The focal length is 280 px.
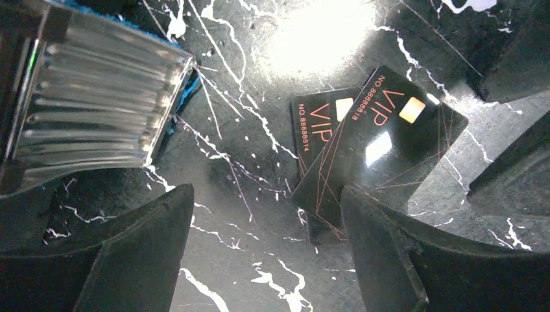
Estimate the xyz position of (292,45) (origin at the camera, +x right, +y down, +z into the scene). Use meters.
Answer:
(0.012, -0.059, 0.145)

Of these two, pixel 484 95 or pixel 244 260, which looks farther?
pixel 244 260

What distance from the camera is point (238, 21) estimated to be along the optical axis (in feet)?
0.475

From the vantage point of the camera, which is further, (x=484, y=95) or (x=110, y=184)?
(x=110, y=184)

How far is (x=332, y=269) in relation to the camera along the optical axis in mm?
172

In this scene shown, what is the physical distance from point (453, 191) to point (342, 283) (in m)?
0.084

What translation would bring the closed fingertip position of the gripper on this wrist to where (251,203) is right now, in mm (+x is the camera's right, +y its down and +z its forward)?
(-9, 9, 18)

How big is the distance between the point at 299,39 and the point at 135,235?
0.117 metres

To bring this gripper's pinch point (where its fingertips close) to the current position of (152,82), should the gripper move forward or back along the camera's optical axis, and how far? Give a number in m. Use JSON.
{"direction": "back", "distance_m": 0.020}

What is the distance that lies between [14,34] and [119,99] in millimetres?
48

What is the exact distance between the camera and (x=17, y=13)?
0.069 m

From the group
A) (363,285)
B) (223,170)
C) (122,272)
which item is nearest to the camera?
(122,272)

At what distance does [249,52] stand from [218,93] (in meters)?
0.028

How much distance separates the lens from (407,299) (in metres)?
0.078

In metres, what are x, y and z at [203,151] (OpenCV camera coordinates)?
(-0.039, -0.004, 0.163)

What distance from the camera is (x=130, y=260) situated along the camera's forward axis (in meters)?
0.084

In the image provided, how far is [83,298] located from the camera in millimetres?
63

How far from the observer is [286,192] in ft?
0.536

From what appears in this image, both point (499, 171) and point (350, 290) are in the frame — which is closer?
point (499, 171)

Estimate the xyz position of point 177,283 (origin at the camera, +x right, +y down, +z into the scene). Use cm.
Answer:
(-6.1, 8.2, 18.5)

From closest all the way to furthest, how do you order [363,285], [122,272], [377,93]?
[122,272] → [363,285] → [377,93]

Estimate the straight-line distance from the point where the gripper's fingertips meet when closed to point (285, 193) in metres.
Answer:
0.018

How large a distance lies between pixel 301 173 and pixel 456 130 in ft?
0.276

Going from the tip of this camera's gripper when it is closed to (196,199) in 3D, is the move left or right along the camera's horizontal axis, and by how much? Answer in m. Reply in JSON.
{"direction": "left", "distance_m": 0.042}

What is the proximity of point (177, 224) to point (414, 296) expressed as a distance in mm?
96

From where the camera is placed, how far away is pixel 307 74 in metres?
0.147

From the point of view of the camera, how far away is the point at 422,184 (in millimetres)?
156
